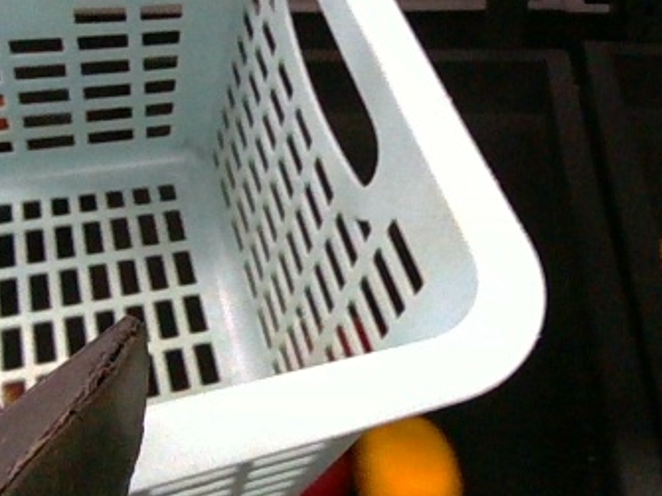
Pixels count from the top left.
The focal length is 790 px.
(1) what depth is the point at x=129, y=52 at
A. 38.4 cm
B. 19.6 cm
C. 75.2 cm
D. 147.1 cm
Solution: A. 38.4 cm
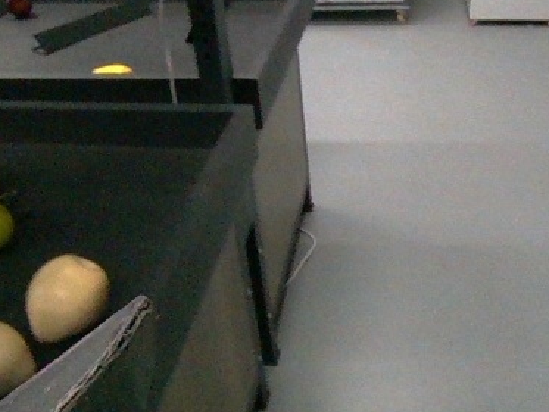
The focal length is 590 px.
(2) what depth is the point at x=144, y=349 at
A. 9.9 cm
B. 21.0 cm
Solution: A. 9.9 cm
